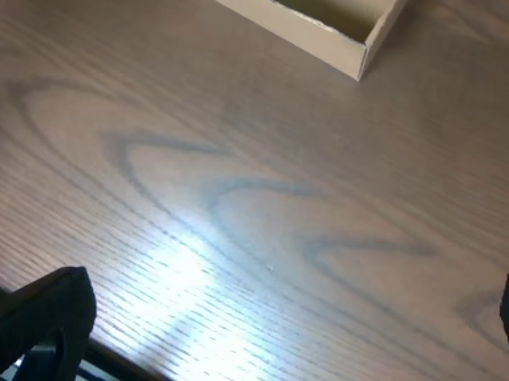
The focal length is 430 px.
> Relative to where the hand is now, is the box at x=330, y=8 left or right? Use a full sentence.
To reach the box at x=330, y=8, the hand has to go right.
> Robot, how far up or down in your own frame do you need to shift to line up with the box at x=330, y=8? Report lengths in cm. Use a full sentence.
The up/down move of the end effector in its own frame that lines it up with the box at x=330, y=8 is 2 centimetres up.
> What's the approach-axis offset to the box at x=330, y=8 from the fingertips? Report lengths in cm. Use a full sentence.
Only counting the approach direction, the box at x=330, y=8 is forward of the fingertip plane by 32 centimetres.
